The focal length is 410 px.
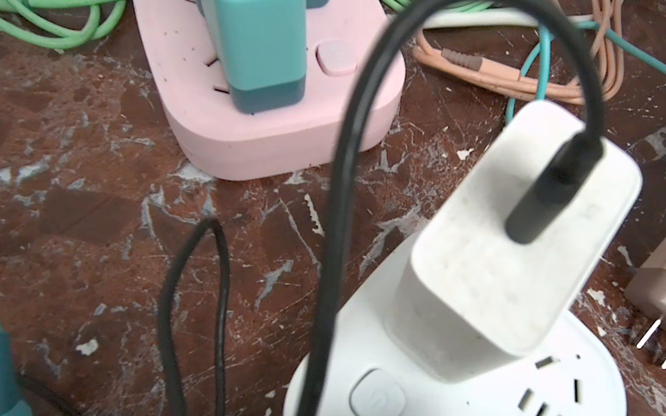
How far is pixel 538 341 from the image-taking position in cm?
7.3

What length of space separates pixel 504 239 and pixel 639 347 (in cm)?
13.8

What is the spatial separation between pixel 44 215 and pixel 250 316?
85mm

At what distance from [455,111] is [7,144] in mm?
193

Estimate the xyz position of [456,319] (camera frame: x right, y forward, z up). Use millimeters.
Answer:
(25, 78, -21)

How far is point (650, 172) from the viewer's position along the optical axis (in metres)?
0.207

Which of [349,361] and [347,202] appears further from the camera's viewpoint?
[349,361]

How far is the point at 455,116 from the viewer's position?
210 millimetres

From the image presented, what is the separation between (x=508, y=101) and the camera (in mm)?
215

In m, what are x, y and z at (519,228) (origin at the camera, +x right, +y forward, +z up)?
(0.037, 0.078, -0.004)

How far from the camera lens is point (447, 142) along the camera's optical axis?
20.3 cm

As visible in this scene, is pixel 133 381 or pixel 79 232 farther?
pixel 79 232

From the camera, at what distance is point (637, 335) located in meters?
0.166

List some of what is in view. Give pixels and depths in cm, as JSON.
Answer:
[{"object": "white charger", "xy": [511, 250], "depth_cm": 8.0}]

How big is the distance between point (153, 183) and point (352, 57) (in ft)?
0.307

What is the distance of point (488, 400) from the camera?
121 mm

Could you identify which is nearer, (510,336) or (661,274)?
(510,336)

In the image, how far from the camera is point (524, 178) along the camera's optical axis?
0.088 m
